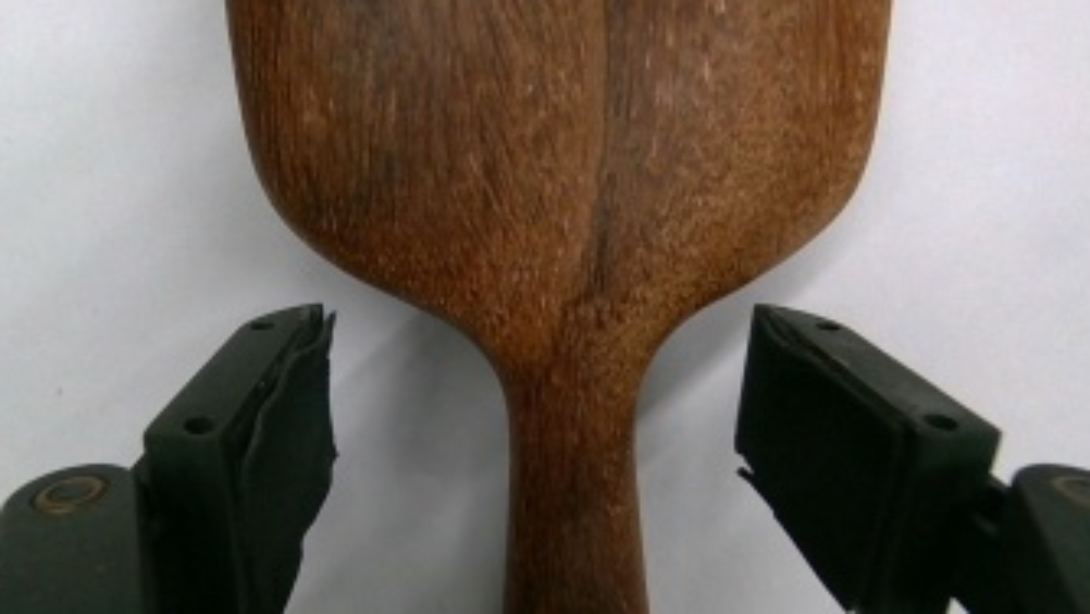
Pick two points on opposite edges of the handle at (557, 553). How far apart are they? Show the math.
Real span ≈ 1.9 cm
Edges: (507, 553), (641, 553)
Span in the image = 641 − 507 = 134 px
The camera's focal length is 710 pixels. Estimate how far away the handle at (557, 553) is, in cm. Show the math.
Depth = focal length × real span / span in the image = 710 × 1.9 / 134 = 10.1 cm
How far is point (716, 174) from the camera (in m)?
0.084
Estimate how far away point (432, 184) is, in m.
0.085
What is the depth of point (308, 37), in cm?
8.3
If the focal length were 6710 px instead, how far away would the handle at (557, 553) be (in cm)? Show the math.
Depth = focal length × real span / span in the image = 6710 × 1.9 / 134 = 95.1 cm
